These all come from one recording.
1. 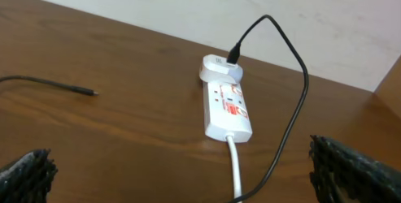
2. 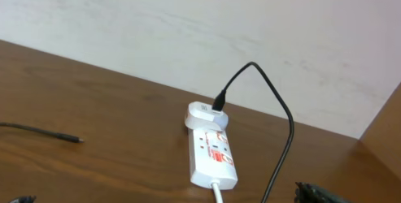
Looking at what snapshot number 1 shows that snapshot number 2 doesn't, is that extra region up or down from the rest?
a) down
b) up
a)

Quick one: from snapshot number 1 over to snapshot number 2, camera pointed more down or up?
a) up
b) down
a)

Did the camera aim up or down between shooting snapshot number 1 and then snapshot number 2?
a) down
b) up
b)

